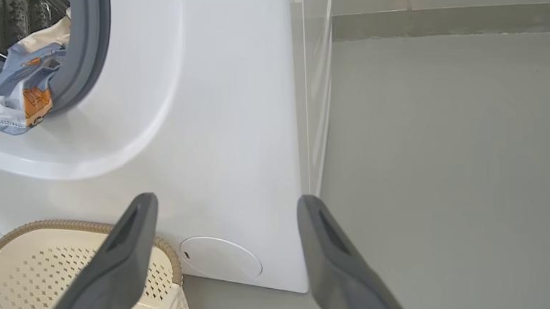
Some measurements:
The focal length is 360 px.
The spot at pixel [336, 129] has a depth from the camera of 72 cm.
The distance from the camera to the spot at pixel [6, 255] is 43 cm.
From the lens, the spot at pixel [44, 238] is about 45 cm away.
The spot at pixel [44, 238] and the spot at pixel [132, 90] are 31 cm apart.
